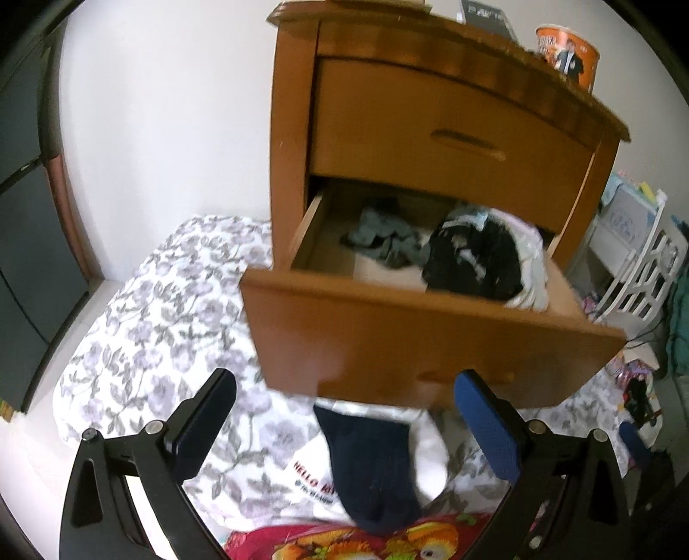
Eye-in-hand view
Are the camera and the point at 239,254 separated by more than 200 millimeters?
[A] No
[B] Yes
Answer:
[B]
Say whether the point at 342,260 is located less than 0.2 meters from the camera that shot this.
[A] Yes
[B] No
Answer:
[B]
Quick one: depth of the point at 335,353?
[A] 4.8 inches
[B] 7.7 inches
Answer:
[B]
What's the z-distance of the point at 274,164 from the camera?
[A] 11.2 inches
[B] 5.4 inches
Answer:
[A]
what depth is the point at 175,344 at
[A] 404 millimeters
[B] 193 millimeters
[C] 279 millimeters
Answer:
[A]
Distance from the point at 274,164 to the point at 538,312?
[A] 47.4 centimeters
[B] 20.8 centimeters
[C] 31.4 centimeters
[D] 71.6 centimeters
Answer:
[C]
